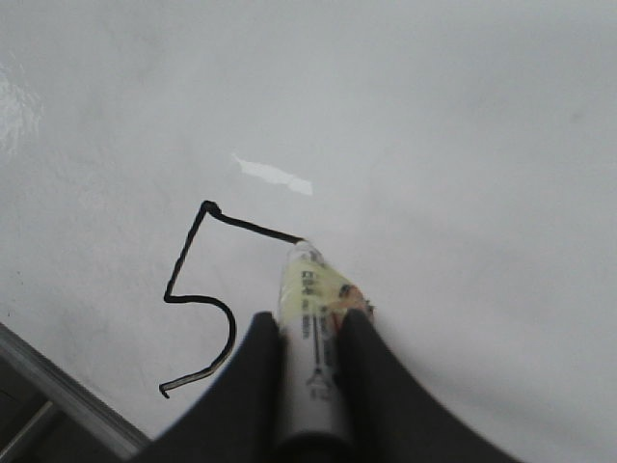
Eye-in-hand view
What is the depth value of the point at (x=488, y=258) (cm)? Roughly is fine.
17 cm
How far is the point at (x=309, y=287) from me, looking through this camera (cm)? Roughly is fine.
14 cm
The point at (x=152, y=171) and the point at (x=601, y=223): which is further from the camera?
the point at (x=152, y=171)
For this image, determine the depth of the point at (x=530, y=68). Use cm. Roughly is fine.
16 cm
Please tell me the depth of the point at (x=602, y=145) as seen from the camera. Use cm. Roughly is fine.
15 cm
How much is the distance from the point at (x=601, y=223) to the point at (x=152, y=171) (cm)? Roughly is fine.
20 cm
At what distance from the camera does the point at (x=84, y=313) appear (cm)? Roughly is fine.
28 cm
